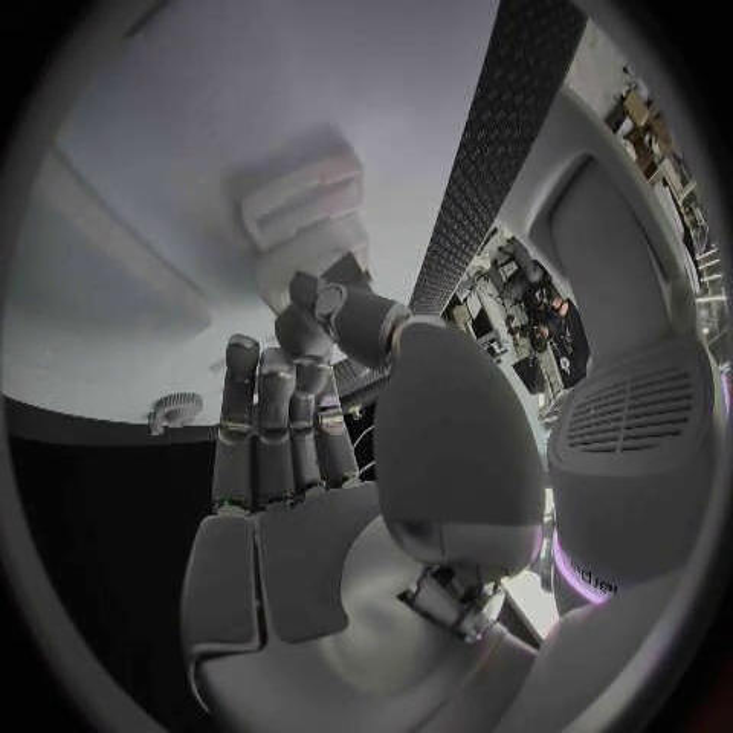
* **depth margin the spot at pixel <396, 263> over the spot at pixel <213, 335>:** 0.032 m.
* **the spot at pixel <466, 234> ↔ the pale raised block seen at <306, 206> distance:** 0.169 m.
* **Euclidean distance the spot at pixel <188, 232> to the spot at pixel <213, 335>:** 0.086 m.
* **the pale raised block seen at <306, 206> camera distance:** 0.088 m.
* **the spot at pixel <188, 232> depth value:** 0.068 m.
* **depth at the spot at pixel <179, 327>:** 0.110 m.
* **the spot at pixel <466, 234> or the spot at pixel <419, 208> in front:** The spot at pixel <419, 208>.
* **line length the spot at pixel <293, 214> to the spot at pixel <179, 327>:** 0.105 m.
